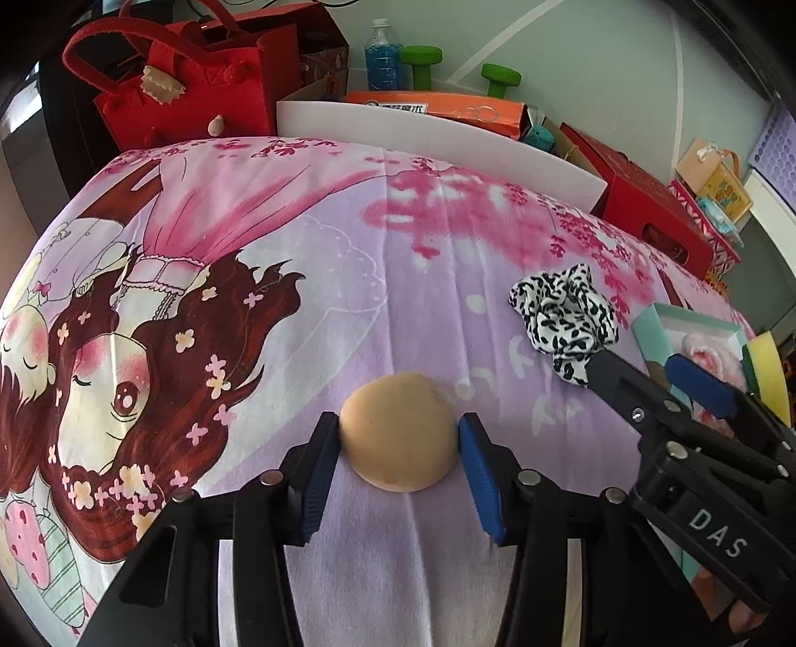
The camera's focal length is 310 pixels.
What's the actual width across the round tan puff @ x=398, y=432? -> Probably around 4.6 cm.
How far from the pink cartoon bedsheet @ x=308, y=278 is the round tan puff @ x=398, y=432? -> Just about 9.9 cm.
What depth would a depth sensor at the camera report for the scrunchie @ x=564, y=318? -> Roughly 14.6 cm.
